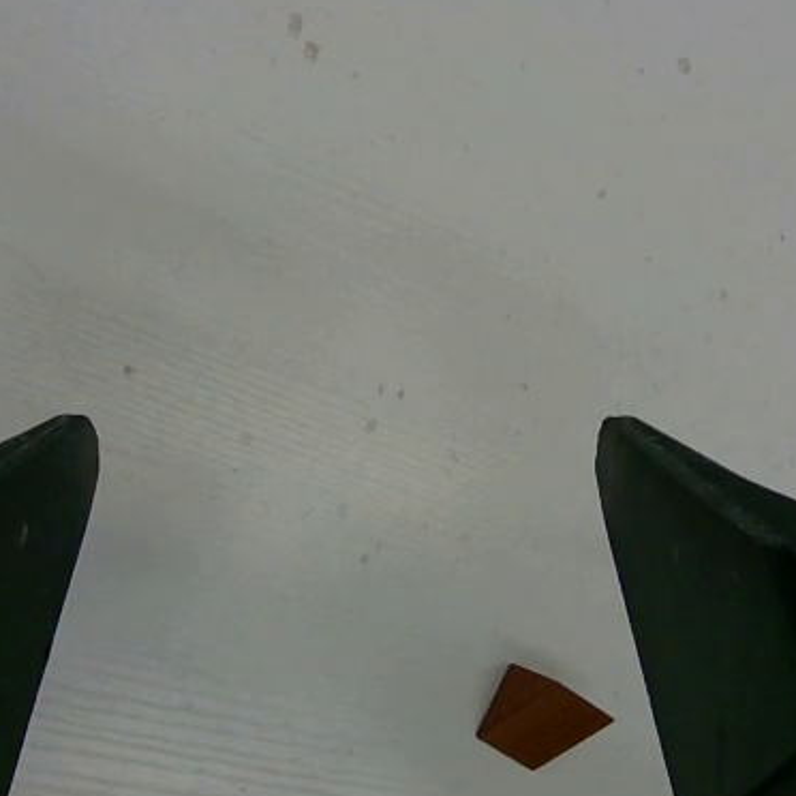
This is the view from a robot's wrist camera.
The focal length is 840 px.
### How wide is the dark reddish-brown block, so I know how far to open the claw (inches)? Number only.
1.3

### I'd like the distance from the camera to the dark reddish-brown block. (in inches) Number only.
11.7

